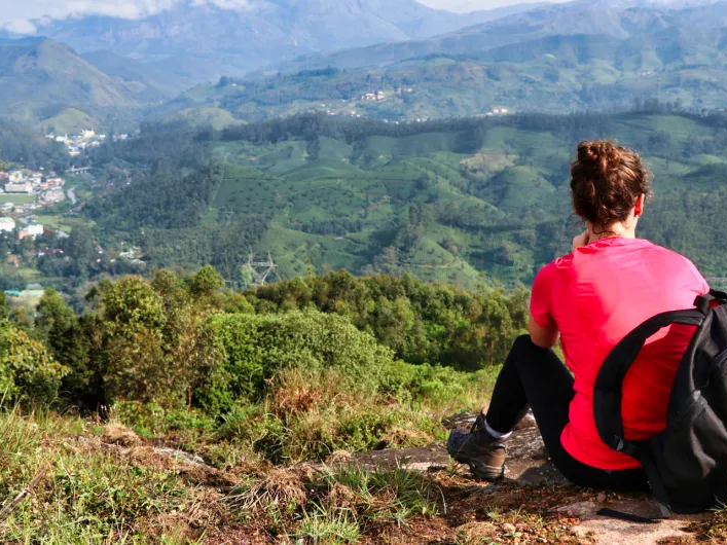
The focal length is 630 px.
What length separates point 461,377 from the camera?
16.9 meters

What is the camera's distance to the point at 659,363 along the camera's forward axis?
223cm

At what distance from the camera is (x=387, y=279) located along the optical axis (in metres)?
45.8

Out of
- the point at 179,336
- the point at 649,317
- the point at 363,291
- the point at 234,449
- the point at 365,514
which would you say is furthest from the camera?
the point at 363,291

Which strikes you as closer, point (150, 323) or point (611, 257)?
point (611, 257)

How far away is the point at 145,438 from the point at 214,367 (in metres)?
6.75

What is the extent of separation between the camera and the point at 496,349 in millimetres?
36425

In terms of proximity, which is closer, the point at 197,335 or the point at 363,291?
the point at 197,335

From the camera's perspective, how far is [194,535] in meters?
2.67

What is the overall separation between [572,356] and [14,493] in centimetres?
247

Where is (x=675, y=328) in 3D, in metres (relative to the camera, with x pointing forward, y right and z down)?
(2.20, 1.06, 0.19)

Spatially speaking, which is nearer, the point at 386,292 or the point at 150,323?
the point at 150,323

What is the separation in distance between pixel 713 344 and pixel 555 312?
1.76ft

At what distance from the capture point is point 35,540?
2.48m

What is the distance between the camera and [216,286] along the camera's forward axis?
26764 millimetres

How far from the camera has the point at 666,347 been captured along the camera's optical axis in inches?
87.1

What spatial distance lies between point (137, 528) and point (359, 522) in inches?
37.5

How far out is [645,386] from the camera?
2252 millimetres

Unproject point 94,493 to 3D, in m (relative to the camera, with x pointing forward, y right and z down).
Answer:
(2.81, -1.23, 1.00)

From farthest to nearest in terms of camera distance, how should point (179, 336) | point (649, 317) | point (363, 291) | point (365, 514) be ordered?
point (363, 291)
point (179, 336)
point (365, 514)
point (649, 317)

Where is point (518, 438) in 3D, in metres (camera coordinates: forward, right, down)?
(3.86, 0.94, 1.01)

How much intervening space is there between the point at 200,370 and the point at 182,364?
1.39ft

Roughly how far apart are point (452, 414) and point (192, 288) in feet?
74.5
